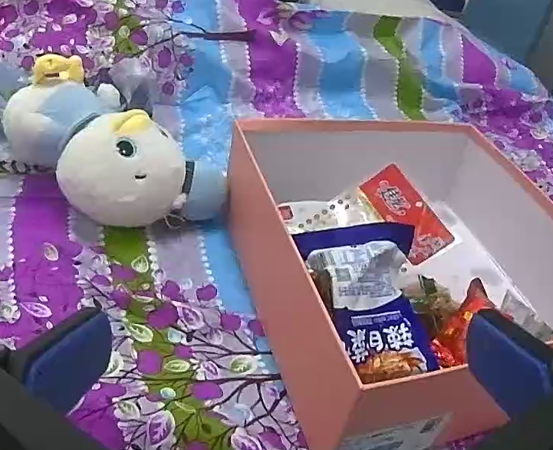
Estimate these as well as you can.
Camera distance of the spot located at (369, 306)? Reply in plain English.
Answer:
The spot located at (369, 306) appears at a camera distance of 45.6 cm.
Guess how far pixel (34, 214) is from the lens. Reply in plain English.
Answer:
Along the camera's viewing axis, pixel (34, 214) is 57.5 cm out.
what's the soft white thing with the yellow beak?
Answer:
a plush bird toy
Estimate the camera's range to the open pink box located at (263, 237). Reply in plain English.
Answer:
In camera coordinates, the open pink box located at (263, 237) has a depth of 50.9 cm.
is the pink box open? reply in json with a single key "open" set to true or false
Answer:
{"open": true}
Check whether the distance from the camera to the plush doll located at (116, 168) exceeds 95 cm. (yes/no)
Answer:
No.
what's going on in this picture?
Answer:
a gripper is held over a colorful floral and striped cloth, with an open pink box of packaged snacks and a plush toy lying beside it.
